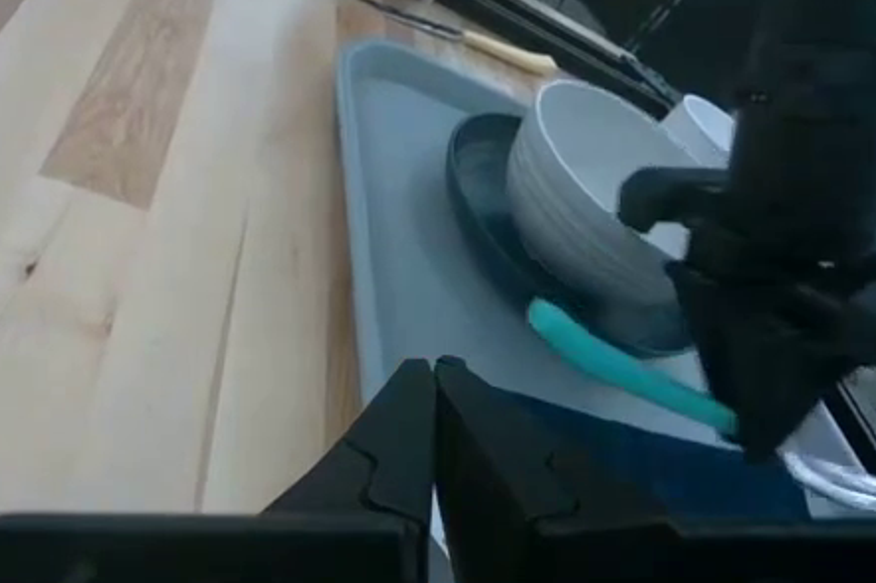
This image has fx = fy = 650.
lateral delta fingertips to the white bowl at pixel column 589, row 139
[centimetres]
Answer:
Right: 13.2 cm.
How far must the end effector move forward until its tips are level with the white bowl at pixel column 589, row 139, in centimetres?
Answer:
32.5 cm.
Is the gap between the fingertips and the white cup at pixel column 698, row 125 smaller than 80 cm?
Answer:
Yes.
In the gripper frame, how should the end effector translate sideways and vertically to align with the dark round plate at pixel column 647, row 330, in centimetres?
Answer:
Right: 14.8 cm, down: 10.5 cm.
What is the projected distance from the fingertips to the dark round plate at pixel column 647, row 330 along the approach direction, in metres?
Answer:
0.236 m.
